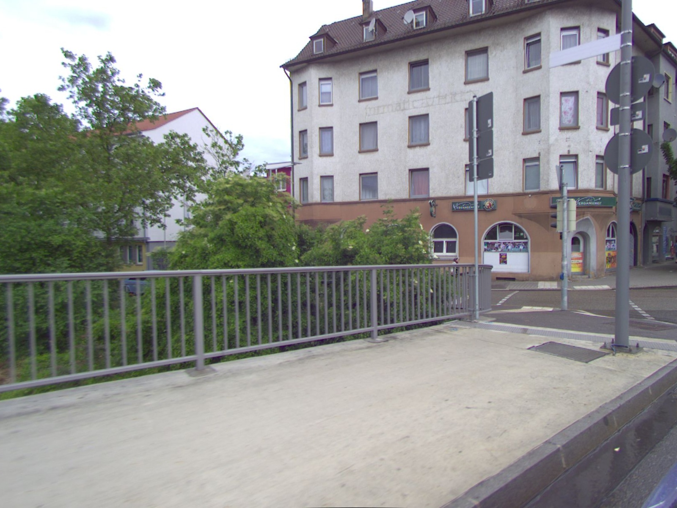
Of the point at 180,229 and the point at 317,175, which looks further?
the point at 317,175

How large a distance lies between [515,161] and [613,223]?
22.6 ft

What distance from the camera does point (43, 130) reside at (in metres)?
21.0

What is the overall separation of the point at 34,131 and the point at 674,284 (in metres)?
31.0

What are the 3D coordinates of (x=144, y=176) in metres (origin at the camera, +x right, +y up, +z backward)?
(-8.87, 3.41, -19.68)

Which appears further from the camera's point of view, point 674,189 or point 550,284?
point 674,189

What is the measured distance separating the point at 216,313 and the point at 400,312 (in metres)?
4.67

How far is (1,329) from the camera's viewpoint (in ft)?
47.8

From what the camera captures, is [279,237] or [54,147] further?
[54,147]

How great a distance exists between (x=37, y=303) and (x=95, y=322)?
5.41 m

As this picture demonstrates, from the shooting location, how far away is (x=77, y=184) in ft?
65.3

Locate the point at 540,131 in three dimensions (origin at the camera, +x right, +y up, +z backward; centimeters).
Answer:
(1114, 647, -2265)

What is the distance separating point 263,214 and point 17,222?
11033mm

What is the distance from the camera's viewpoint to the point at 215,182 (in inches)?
494

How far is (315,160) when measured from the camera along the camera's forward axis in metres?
28.0

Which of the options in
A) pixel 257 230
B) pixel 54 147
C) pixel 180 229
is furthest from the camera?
pixel 54 147

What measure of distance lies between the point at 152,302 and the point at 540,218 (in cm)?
1905

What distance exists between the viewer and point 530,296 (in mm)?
15342

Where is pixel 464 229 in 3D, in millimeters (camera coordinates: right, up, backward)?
(7292, 1372, -23932)

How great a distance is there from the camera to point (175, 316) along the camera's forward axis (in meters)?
12.0

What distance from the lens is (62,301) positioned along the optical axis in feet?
51.0

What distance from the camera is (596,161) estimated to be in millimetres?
20776

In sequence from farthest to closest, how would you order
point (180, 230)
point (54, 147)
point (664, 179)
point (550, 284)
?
point (664, 179) → point (54, 147) → point (550, 284) → point (180, 230)
